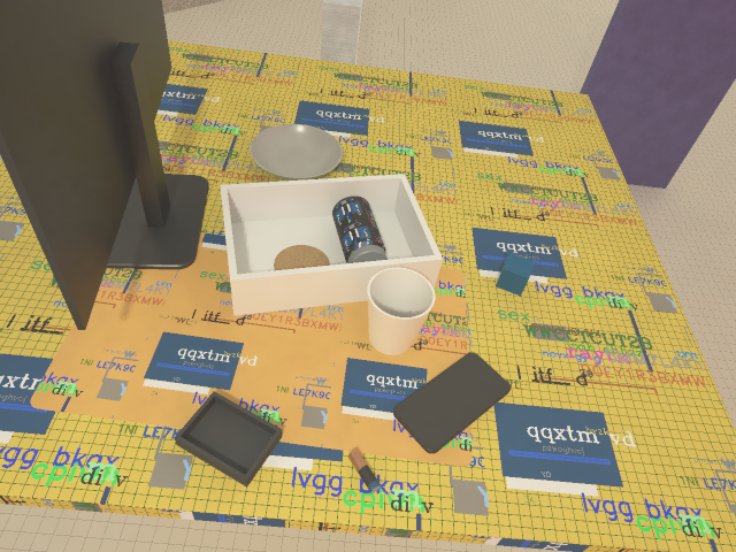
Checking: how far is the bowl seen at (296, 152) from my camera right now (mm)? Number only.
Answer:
1060
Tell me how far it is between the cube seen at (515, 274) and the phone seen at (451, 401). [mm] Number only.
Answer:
240
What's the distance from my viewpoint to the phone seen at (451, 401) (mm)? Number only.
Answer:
726
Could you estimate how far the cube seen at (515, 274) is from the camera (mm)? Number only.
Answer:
853
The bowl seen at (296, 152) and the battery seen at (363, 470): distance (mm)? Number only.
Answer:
634
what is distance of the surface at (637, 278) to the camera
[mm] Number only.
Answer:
937
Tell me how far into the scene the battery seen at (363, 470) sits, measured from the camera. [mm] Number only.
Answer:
644
